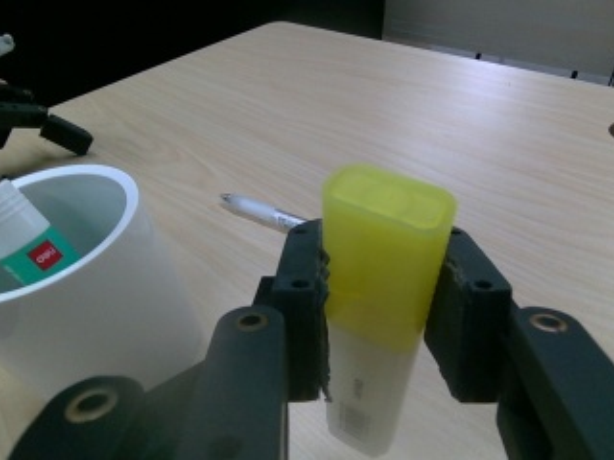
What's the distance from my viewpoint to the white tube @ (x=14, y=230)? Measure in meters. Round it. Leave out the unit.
0.18
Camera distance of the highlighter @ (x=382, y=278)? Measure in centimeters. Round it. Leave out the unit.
8
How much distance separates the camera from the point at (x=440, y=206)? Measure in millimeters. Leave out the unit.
78
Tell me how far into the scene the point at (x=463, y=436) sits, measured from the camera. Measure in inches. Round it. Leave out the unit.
7
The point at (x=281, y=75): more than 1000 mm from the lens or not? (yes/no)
no
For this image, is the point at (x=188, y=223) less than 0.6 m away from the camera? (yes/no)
yes
